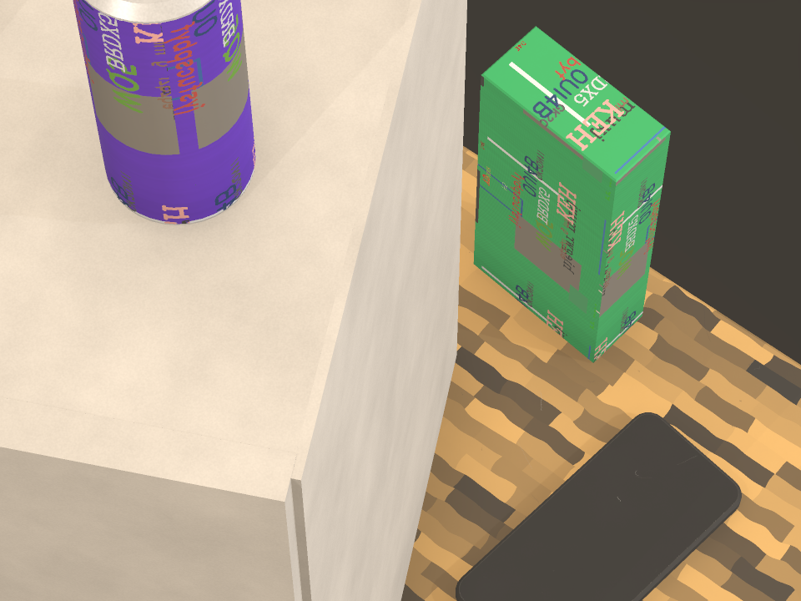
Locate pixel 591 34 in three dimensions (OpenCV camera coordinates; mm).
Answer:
(138, -192, 2005)

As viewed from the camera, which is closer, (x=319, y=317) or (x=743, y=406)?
(x=319, y=317)

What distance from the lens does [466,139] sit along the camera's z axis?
225.7 centimetres

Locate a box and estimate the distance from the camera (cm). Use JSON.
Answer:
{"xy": [566, 192], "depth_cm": 135.1}

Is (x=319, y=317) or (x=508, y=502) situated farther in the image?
(x=508, y=502)

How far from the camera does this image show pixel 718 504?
142.2 cm

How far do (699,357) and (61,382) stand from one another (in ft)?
1.961

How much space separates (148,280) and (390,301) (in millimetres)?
163

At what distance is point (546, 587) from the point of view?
1401mm

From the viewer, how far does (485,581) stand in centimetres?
140.3

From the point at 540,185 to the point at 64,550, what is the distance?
0.440 m

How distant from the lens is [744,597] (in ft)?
4.616

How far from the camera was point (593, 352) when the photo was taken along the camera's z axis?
146.0 centimetres

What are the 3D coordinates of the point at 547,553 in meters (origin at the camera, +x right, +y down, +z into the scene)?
(0.075, 0.129, 1.410)

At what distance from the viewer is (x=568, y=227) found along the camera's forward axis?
1.377 meters

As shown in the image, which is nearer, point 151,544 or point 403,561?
point 151,544

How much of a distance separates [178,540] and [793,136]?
41.05 inches

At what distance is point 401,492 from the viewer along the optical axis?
130.0cm
